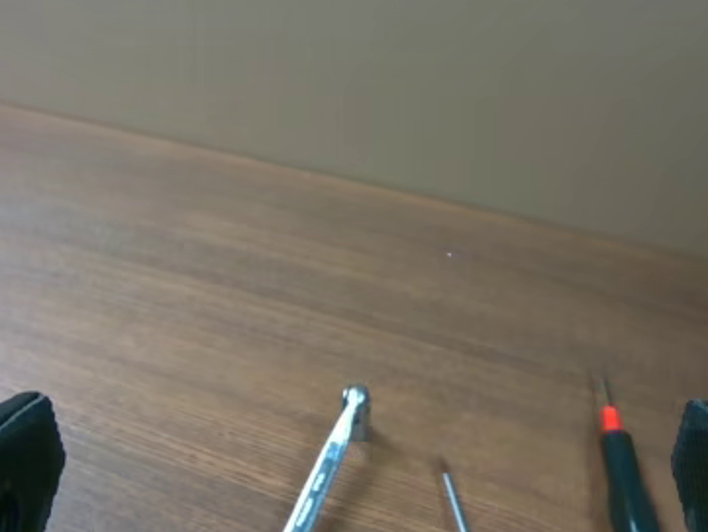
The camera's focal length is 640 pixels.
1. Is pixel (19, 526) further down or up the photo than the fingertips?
Down.
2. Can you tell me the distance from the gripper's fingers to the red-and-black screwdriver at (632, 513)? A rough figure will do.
Approximately 27 centimetres.
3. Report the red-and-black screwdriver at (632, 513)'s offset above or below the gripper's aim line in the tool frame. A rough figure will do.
Down 19 centimetres.
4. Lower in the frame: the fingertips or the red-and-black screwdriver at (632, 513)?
The red-and-black screwdriver at (632, 513).
